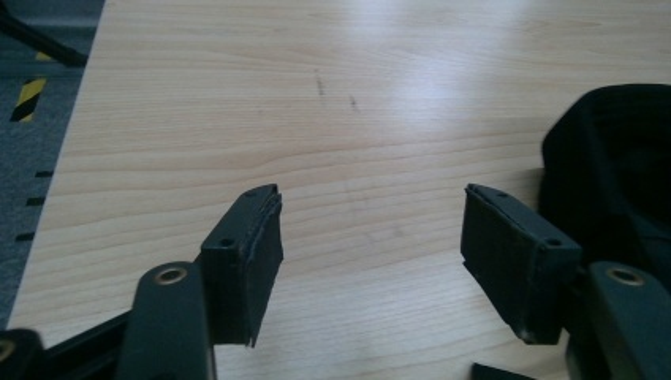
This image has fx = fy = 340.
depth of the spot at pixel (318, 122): 219 mm
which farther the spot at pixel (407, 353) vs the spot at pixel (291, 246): the spot at pixel (291, 246)
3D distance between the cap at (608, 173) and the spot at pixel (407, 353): 115 mm
